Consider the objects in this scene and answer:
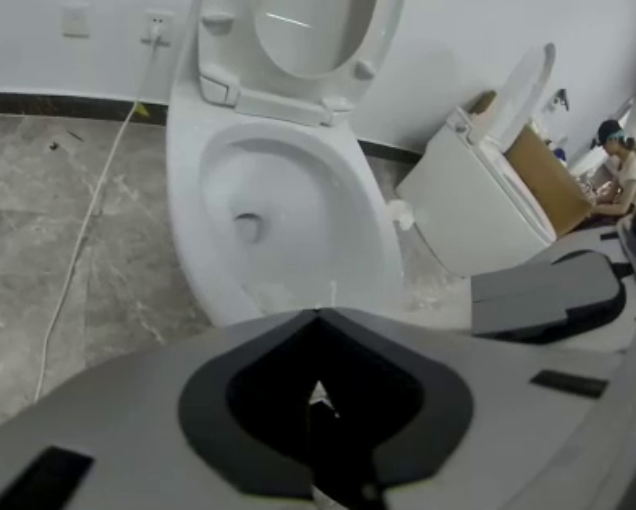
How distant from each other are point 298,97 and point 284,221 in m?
0.275

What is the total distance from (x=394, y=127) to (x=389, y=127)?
1.19 inches

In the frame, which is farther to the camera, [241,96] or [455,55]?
[455,55]

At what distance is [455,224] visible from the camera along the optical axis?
95.8cm

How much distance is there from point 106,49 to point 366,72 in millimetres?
751

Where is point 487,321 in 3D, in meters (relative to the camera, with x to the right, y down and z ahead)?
(0.107, 0.047, 0.143)

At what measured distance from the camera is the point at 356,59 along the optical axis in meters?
0.350

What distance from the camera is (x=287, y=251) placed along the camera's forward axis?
53.5 cm

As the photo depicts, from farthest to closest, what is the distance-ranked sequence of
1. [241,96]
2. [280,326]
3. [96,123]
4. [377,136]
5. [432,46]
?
[377,136]
[432,46]
[96,123]
[241,96]
[280,326]

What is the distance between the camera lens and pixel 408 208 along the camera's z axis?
1086 millimetres

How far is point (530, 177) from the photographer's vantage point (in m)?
0.926

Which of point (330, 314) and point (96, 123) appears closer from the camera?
point (330, 314)

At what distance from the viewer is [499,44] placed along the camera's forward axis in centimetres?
69.2

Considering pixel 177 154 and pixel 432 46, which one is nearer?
pixel 177 154

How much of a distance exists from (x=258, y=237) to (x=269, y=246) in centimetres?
4.4

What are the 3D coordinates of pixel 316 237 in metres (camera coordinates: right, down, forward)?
(-0.003, -0.037, 0.513)

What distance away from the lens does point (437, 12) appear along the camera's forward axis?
1.772 ft

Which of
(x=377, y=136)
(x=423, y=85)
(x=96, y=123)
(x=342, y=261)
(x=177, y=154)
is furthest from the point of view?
(x=377, y=136)

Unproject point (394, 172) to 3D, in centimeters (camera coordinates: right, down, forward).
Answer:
(42.6, -44.1, 125.5)

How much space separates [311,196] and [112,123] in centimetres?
77.4

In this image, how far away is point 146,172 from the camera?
0.619 m

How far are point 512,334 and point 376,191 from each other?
347 millimetres

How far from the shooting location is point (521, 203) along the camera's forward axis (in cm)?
72.7
